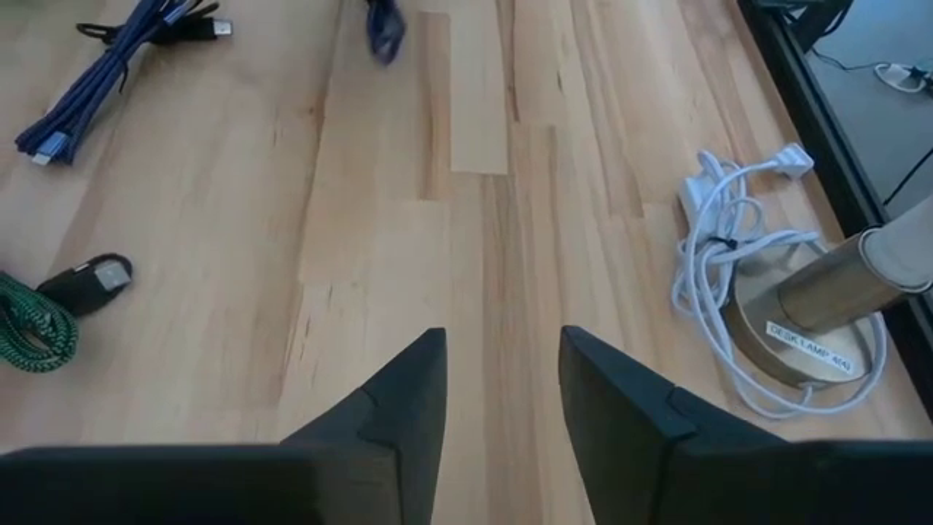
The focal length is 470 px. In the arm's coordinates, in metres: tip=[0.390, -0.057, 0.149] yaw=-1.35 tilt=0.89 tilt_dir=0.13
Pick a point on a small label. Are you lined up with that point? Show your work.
Small label: pixel (779, 333)
Where the gripper would land if it went straight down: (450, 452)
Error right in the image: about 0.197 m
Error up in the image: about 0.068 m
Image right, in the arm's axes = (cos(yaw), sin(yaw)) = (cos(-1.35), sin(-1.35)) = (0.219, -0.976)
Image up, in the arm's axes = (-sin(yaw), cos(yaw)) = (0.976, 0.219)
Move = error right * image right + error up * image up = 0.197 * (0.219, -0.976) + 0.068 * (0.976, 0.219) = (0.110, -0.177) m
Goal = tip + move = (0.390, -0.057) + (0.110, -0.177) = (0.500, -0.234) m
Length of the move = sqrt(0.110^2 + (-0.177)^2) = 0.208 m
Lined up (within 0.02 m)? 0.208 >= 0.02, so no
